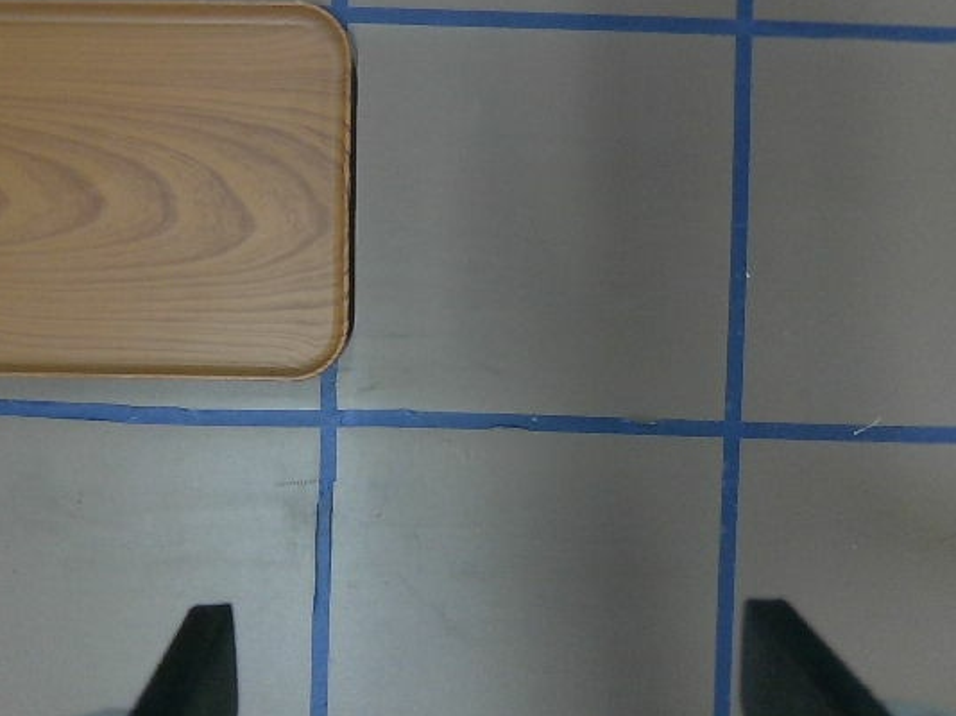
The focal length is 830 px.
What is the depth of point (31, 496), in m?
0.500
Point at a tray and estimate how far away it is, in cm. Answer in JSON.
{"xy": [93, 187], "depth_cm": 49.7}
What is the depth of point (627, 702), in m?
0.501
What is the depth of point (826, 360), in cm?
49.9
